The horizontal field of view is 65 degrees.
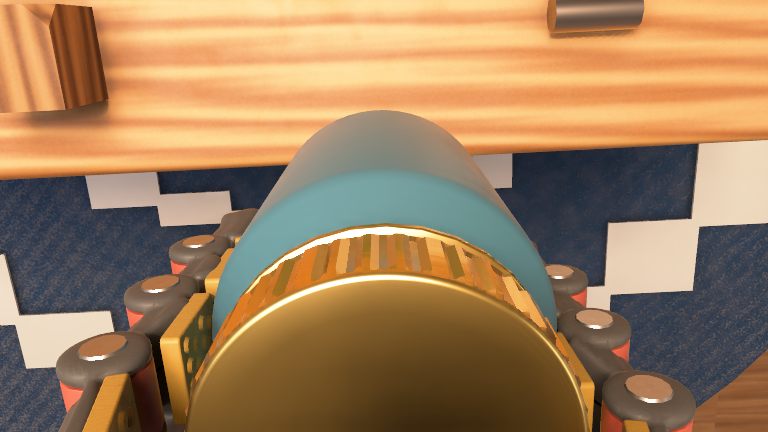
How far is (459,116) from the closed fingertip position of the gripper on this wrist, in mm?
276

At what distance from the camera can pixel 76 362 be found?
9.8 cm

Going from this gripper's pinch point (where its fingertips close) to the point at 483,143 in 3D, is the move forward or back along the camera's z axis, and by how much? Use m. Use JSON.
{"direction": "forward", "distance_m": 0.260}

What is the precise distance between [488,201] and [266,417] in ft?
0.177

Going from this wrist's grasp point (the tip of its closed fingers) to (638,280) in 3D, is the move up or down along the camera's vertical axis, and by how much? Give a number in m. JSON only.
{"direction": "down", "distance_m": 0.110}

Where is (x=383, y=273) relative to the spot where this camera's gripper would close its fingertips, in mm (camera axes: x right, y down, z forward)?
(0, -16, -90)

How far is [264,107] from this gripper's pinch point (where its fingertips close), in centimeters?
28.2

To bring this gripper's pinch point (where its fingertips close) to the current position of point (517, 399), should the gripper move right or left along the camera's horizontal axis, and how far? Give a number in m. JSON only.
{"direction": "right", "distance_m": 0.018}

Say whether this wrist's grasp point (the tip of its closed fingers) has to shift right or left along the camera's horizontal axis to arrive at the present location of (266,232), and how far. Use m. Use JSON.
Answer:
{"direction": "left", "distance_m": 0.021}

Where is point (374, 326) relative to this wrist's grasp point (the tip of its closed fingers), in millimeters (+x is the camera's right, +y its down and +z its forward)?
(-1, -9, -88)

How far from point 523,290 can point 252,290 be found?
4.3cm

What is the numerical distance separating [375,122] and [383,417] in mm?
95

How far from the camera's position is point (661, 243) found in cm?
122.0

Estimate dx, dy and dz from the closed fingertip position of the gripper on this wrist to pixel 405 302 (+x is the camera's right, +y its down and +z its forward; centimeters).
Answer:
(0.3, -1.2, -8.9)

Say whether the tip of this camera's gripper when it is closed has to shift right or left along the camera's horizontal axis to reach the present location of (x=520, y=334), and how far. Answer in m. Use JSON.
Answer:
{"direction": "right", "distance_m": 0.018}

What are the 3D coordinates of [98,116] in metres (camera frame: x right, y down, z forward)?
(-0.198, -0.069, 0.419)

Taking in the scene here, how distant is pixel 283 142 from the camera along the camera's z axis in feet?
1.397

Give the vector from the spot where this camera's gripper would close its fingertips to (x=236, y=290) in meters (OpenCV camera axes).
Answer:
(-0.026, -0.010, -0.059)

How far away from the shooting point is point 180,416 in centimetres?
11.0

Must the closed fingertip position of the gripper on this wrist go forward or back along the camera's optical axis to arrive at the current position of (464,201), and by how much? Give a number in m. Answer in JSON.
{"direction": "back", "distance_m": 0.060}
